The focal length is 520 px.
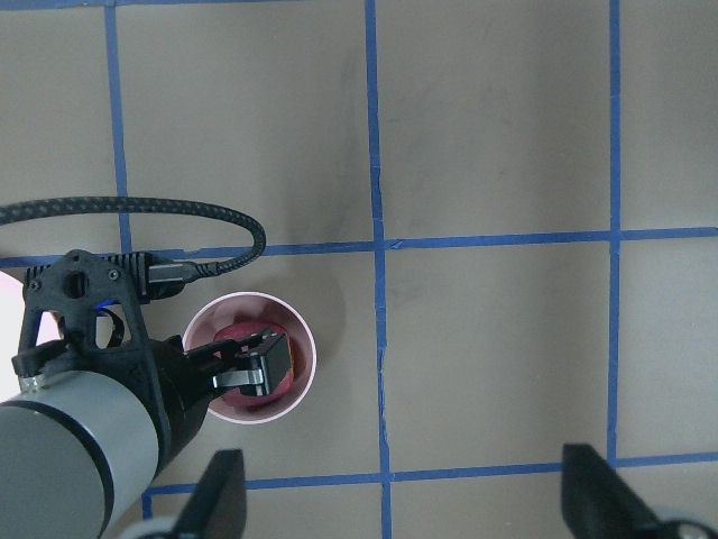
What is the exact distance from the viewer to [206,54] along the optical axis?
48.6cm

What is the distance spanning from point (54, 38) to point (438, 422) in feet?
1.702

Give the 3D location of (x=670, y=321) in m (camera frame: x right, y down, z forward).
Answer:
(0.315, 0.051, 0.528)

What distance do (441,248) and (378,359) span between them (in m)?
0.127

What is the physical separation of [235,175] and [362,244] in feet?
0.455

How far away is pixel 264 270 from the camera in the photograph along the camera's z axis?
507 mm

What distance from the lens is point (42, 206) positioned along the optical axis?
0.871ft

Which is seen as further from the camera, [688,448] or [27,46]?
[688,448]

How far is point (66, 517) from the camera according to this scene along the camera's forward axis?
19.0 cm

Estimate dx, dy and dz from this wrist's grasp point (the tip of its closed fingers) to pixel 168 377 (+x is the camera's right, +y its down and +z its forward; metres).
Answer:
(-0.114, -0.001, 0.117)

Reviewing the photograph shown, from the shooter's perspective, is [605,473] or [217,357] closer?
[605,473]

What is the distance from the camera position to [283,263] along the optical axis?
0.507 metres

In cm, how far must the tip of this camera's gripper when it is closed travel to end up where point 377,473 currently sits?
39.9

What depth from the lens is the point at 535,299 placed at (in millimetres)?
520

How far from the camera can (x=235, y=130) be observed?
0.494m

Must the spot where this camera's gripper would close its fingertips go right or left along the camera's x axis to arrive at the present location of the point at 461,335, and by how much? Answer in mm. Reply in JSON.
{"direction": "right", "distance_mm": 89}

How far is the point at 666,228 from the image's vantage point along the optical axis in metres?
0.518

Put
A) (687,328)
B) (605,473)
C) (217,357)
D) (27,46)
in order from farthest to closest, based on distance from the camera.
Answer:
(687,328) → (27,46) → (217,357) → (605,473)

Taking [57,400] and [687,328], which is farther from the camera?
[687,328]

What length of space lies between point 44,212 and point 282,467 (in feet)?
1.168

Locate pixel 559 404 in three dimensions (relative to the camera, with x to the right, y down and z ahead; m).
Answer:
(0.203, 0.136, 0.531)

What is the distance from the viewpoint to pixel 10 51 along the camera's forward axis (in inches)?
18.84

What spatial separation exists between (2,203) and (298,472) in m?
0.386

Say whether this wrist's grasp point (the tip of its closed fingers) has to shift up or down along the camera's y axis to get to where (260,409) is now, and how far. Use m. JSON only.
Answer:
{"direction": "down", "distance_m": 0.069}

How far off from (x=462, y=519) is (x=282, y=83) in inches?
18.59

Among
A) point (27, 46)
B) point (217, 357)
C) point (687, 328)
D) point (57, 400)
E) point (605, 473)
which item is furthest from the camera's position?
point (687, 328)

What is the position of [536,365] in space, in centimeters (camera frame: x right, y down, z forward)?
(17.8, 9.5, 52.6)
